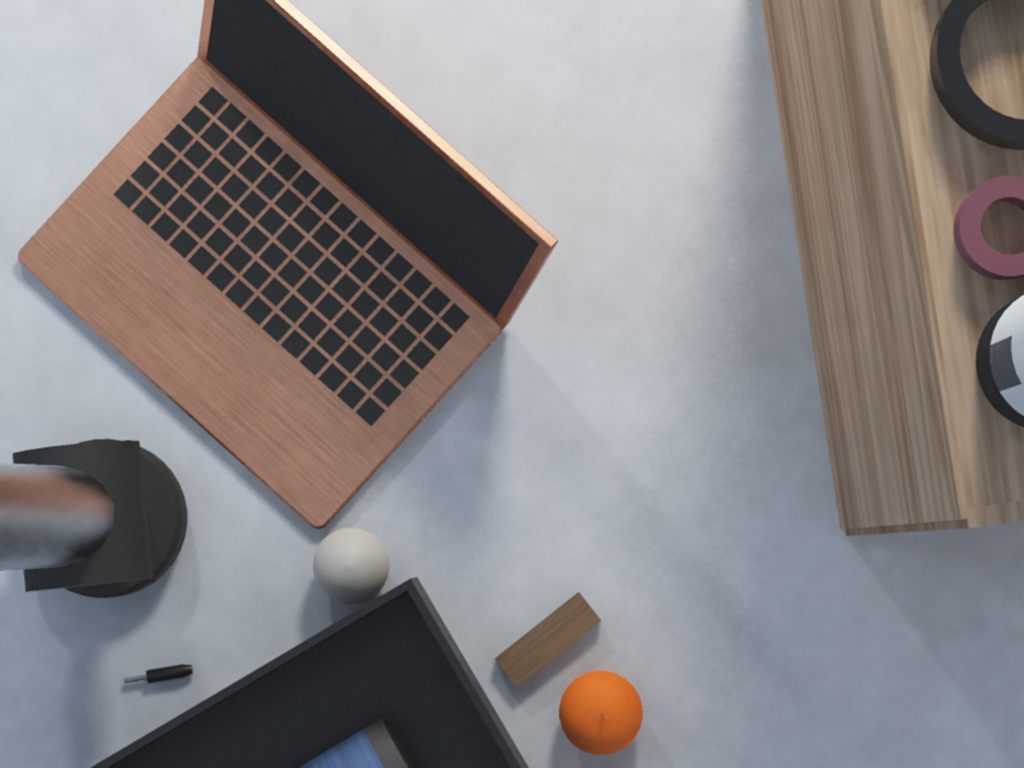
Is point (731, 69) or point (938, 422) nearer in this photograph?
point (938, 422)

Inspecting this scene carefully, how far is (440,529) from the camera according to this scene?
1807mm

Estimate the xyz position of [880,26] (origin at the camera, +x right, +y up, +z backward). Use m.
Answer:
(0.208, 0.201, -1.351)

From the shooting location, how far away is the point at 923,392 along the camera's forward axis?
4.522 feet

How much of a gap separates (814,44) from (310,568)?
0.548 metres

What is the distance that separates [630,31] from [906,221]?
527 millimetres

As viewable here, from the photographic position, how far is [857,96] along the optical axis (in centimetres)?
146.0

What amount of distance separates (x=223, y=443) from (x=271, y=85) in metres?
0.270

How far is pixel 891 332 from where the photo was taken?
1.458 m

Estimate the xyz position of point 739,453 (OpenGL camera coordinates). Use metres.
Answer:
(0.172, -0.052, -1.811)

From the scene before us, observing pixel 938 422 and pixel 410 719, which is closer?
pixel 938 422

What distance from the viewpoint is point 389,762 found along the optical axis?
173.5cm

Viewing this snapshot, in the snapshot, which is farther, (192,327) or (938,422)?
(192,327)

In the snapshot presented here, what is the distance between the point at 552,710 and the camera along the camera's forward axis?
5.896 feet

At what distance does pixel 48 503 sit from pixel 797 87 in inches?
23.67

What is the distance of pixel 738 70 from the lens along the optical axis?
1832mm

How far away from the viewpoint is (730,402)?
1.814 m
